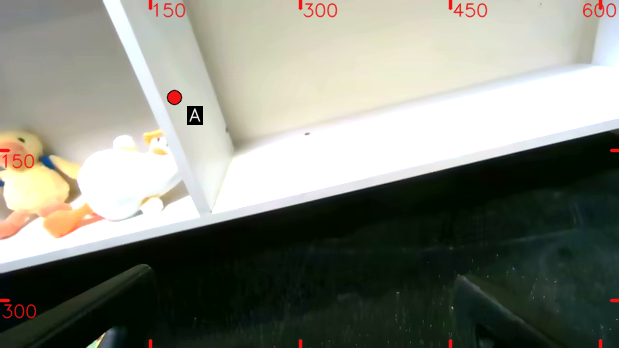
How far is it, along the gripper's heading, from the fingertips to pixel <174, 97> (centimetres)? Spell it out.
twenty-two centimetres
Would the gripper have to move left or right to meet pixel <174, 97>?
left
